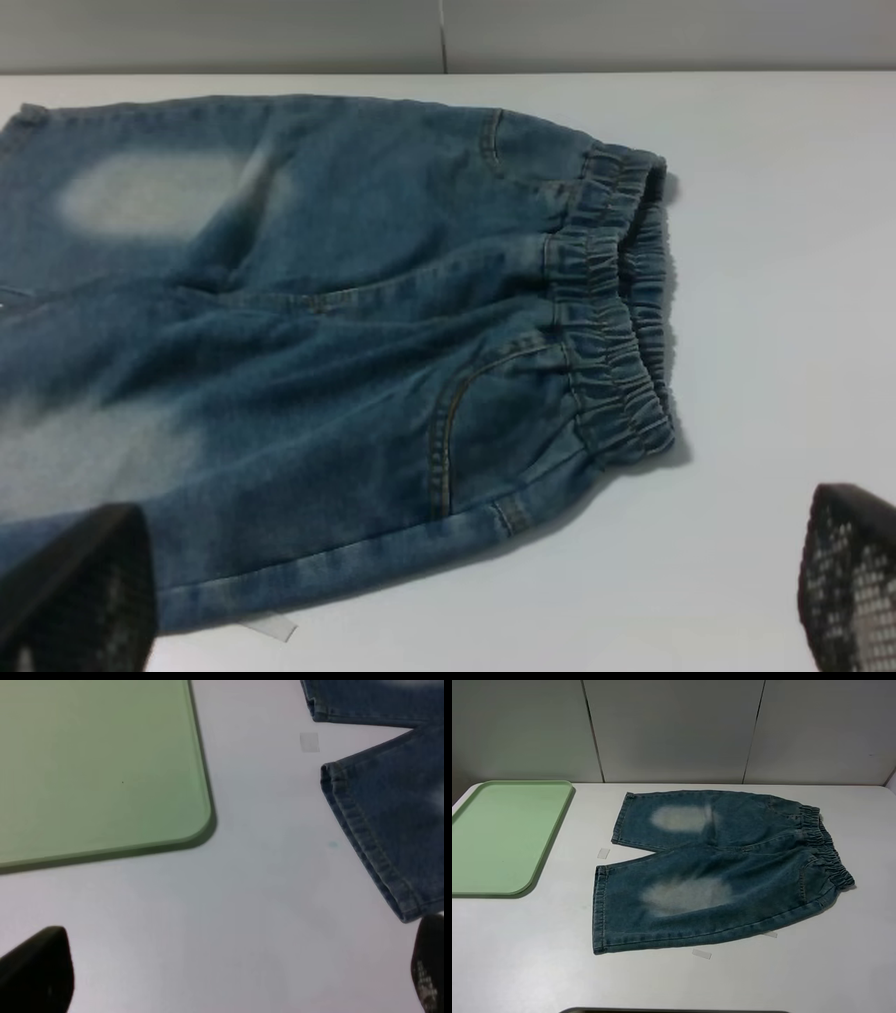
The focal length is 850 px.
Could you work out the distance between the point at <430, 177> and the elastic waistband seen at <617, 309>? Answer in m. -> 0.166 m
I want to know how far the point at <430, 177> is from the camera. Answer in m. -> 0.556 m
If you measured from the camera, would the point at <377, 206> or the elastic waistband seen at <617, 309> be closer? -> the elastic waistband seen at <617, 309>
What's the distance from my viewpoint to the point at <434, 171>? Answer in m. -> 0.562 m
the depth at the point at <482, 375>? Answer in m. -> 0.426 m
